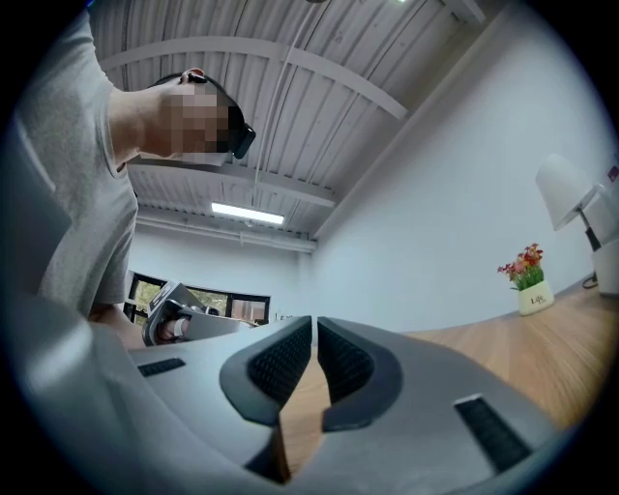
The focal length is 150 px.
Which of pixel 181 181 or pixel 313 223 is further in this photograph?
pixel 313 223

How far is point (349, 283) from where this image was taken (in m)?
2.015

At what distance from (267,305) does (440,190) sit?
3.707 m

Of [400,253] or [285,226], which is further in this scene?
[285,226]

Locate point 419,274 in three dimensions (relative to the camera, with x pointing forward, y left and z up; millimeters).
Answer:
(1088, -947, -257)

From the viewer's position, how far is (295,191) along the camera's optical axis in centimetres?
234.0

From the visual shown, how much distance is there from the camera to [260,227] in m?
3.314

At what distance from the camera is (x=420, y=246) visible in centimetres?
112.0

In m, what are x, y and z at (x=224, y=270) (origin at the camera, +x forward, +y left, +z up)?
(3.085, 2.002, -0.595)

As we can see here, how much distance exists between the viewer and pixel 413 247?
3.888 ft

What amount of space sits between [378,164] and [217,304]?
410.5cm

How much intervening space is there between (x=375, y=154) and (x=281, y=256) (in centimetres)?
298.1

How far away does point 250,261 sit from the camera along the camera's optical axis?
3.360 meters

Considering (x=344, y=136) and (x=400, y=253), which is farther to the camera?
(x=344, y=136)

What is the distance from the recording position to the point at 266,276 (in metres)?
3.376

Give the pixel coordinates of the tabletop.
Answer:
[542,338]

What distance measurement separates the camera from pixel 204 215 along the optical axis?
119.73 inches

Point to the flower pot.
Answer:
(529, 285)

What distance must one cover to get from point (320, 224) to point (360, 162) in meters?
1.499
